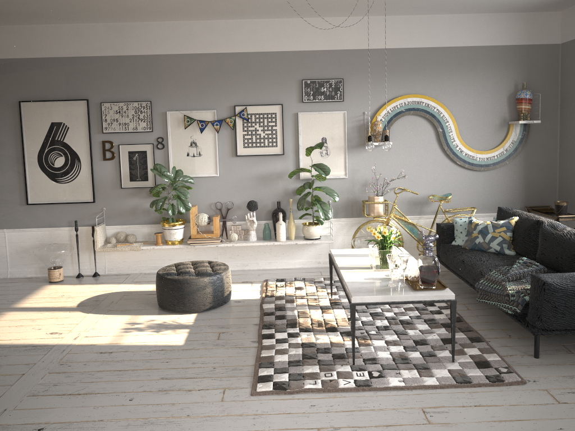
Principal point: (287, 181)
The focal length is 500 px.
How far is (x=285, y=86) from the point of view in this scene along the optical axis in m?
5.93

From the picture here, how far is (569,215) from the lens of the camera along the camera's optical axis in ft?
18.2

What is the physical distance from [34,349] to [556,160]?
5923mm

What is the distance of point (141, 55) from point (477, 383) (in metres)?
4.86

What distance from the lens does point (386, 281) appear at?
3.73 metres

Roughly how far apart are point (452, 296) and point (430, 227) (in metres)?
2.59

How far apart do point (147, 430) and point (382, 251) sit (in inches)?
83.4

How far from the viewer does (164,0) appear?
16.3 feet

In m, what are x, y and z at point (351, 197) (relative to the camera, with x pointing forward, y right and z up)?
(6.07, 0.78, -0.20)

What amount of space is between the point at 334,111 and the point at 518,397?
3726 mm

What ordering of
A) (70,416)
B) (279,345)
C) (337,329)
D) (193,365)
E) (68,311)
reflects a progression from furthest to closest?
(68,311) → (337,329) → (279,345) → (193,365) → (70,416)

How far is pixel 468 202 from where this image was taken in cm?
610

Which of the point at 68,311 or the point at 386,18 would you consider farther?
the point at 386,18

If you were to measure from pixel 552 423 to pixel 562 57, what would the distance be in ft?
15.1

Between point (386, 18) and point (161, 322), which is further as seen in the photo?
point (386, 18)

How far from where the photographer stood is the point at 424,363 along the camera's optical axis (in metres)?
3.43

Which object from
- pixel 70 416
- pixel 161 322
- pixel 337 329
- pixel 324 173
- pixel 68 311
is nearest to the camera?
pixel 70 416

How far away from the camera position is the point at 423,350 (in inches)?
144

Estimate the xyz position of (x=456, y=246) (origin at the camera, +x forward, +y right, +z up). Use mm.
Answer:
(5263, 1793, -684)

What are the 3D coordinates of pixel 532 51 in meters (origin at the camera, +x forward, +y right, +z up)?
(5.95, 2.93, 1.55)

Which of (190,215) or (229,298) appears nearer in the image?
(229,298)

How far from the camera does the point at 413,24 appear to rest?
5893mm

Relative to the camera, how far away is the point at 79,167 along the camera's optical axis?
595 cm
